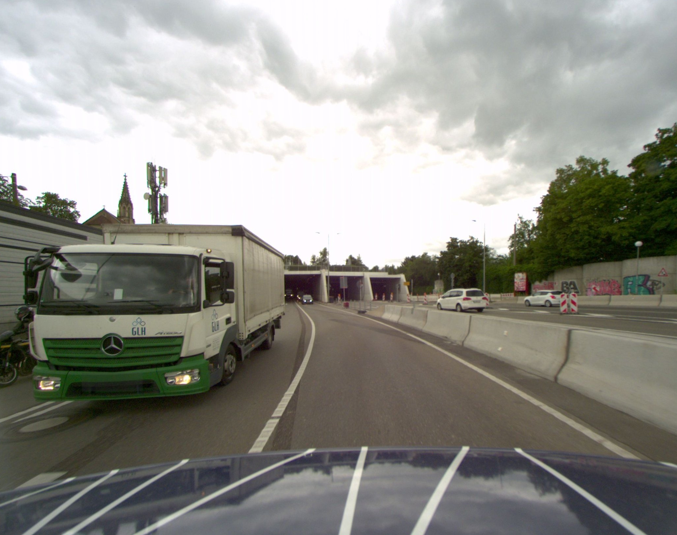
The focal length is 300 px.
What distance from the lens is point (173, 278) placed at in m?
5.92

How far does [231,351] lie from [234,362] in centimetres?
31

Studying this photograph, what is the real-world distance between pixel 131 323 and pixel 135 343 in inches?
10.9

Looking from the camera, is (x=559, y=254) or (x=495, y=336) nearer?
(x=495, y=336)

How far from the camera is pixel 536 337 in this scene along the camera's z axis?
503 cm

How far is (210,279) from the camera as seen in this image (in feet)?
19.3

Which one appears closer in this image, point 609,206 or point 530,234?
point 609,206

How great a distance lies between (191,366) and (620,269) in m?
38.0

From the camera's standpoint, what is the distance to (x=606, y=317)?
46.2 feet

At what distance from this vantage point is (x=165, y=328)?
4.36m

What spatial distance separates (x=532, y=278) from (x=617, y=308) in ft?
68.3

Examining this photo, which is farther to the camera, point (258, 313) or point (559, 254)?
point (559, 254)

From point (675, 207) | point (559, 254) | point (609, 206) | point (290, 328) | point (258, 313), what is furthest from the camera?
point (559, 254)

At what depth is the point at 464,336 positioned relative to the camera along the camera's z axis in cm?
800

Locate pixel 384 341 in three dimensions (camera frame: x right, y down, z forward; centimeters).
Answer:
(161, 262, 1015)

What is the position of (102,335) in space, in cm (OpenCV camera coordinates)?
(-323, 96, 435)

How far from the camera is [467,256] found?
4946cm

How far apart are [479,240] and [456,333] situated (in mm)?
50034

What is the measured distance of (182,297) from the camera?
5.93 metres

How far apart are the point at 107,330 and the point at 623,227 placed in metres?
39.1

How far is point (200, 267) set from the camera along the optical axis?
4.82 metres

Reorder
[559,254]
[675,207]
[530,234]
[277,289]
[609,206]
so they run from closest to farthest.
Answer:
[277,289]
[675,207]
[609,206]
[559,254]
[530,234]

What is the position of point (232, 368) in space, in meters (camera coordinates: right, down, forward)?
(-1.99, 1.93, 5.70)
